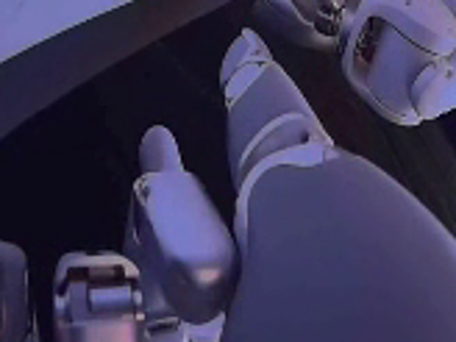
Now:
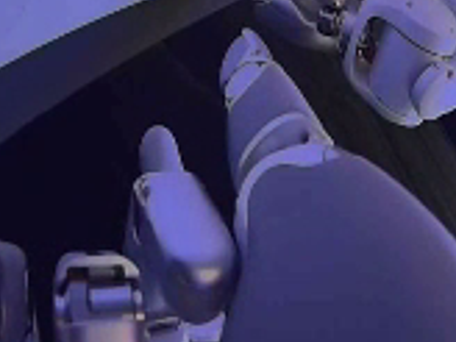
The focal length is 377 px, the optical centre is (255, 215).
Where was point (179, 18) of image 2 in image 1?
[177, 16]
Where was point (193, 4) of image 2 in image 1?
[192, 2]
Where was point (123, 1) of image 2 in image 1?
out of view
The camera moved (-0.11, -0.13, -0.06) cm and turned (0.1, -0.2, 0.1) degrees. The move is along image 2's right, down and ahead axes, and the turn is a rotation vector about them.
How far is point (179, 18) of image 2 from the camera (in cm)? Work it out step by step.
In image 1: (177, 16)
Lens distortion: too large to triangulate
Depth by eye ≈ 46.5 cm
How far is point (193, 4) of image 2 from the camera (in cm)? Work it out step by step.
In image 1: (192, 2)
Lens distortion: too large to triangulate
Depth by eye ≈ 46.6 cm
